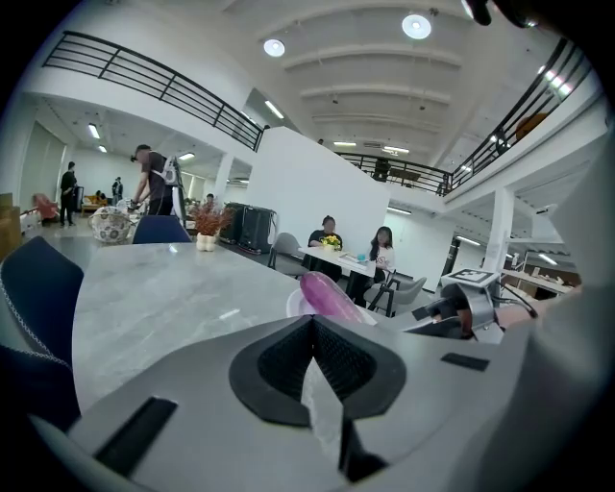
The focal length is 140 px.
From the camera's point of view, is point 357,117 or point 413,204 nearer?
point 413,204

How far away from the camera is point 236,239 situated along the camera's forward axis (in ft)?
10.580

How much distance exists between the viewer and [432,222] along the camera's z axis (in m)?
4.273

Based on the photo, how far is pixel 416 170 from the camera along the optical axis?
3598 mm

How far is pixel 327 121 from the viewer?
545.4 cm

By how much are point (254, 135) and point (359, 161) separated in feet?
11.909

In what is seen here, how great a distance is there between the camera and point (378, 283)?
1787 mm

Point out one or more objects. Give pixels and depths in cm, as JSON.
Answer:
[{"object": "eggplant", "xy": [329, 292], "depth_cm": 19.5}]

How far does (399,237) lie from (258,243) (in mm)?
4669

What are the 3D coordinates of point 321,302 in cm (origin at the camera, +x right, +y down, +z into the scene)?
(1.5, 7.8, 19.0)

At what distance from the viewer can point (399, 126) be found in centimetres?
438.0

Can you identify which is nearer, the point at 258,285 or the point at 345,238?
the point at 258,285

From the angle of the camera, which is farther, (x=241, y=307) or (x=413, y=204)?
(x=413, y=204)

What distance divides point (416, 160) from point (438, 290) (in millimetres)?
6070

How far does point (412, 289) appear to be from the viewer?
1085 mm

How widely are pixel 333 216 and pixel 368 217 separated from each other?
70.7cm

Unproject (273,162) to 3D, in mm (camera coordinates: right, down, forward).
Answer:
(-999, -2242, 3589)

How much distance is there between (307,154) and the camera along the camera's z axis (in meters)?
3.181
